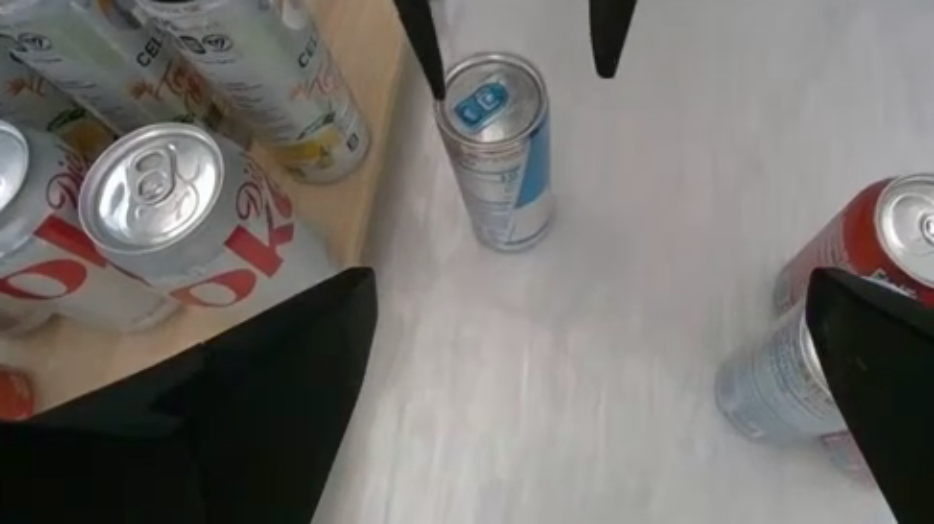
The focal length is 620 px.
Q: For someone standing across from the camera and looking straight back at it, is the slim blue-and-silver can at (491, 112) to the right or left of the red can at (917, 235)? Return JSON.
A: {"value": "right"}
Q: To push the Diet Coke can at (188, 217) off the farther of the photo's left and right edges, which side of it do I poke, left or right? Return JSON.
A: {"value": "left"}
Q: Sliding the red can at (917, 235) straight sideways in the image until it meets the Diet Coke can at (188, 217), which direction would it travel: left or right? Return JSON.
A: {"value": "left"}
